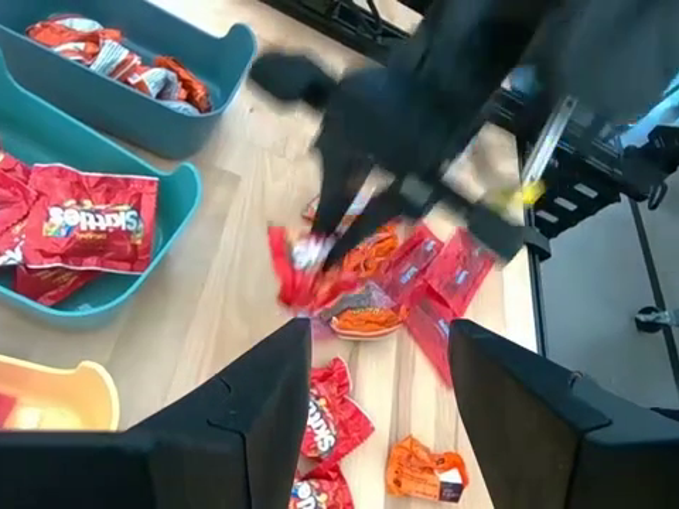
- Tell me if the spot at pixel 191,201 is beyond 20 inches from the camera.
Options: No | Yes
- No
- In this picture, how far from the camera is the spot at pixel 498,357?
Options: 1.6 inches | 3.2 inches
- 3.2 inches
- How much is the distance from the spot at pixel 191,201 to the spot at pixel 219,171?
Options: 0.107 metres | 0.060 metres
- 0.107 metres
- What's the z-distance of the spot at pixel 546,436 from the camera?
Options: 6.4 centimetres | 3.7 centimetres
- 6.4 centimetres
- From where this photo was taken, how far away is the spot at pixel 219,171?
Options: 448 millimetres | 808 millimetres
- 448 millimetres
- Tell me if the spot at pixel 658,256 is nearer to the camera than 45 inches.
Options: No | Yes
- No
